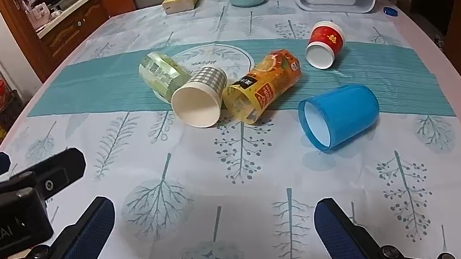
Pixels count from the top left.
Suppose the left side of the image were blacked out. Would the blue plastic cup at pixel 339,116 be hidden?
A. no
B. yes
A. no
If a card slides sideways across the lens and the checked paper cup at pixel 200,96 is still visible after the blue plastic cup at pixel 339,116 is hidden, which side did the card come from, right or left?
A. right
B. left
A. right
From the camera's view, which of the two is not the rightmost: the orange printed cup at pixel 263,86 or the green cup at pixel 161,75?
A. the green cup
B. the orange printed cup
A. the green cup
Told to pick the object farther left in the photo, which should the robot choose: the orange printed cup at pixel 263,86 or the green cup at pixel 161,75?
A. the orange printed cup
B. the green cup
B. the green cup
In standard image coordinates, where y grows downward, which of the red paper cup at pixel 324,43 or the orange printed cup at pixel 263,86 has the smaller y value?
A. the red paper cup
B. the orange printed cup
A. the red paper cup
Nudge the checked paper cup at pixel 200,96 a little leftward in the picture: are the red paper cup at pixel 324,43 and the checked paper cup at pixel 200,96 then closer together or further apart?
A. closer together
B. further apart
B. further apart
